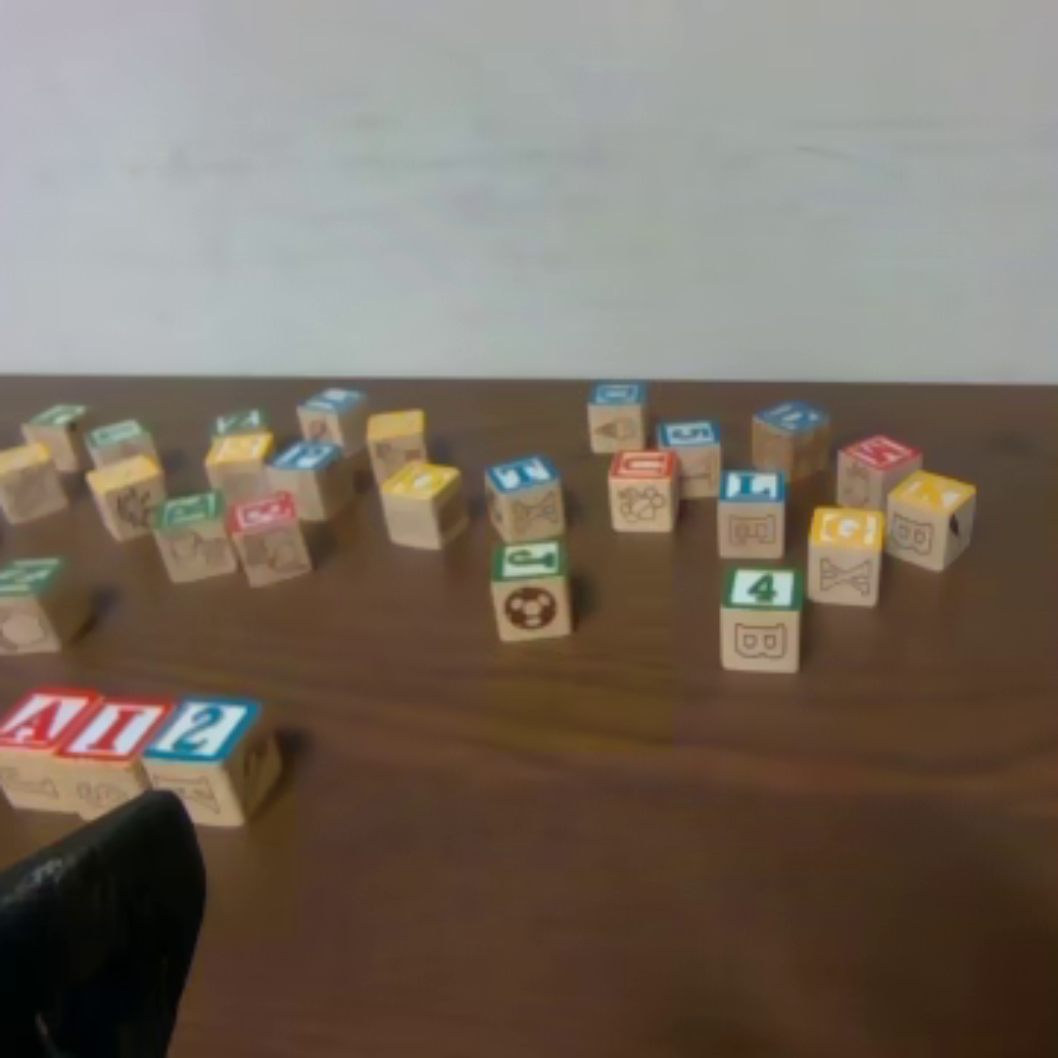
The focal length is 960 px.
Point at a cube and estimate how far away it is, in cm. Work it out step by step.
Location: (930, 501)
Opposite edges: (931, 474), (931, 568)
Span in the image = 568 − 474 = 94 px
Real span ≈ 4.3 cm
Distance = focal length × real span / span in the image = 960 × 4.3 / 94 = 43.9 cm
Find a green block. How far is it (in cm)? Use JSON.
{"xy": [22, 577], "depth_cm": 40.1}
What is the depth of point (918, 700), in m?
0.36
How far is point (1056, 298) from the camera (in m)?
0.57
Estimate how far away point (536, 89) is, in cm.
55.1
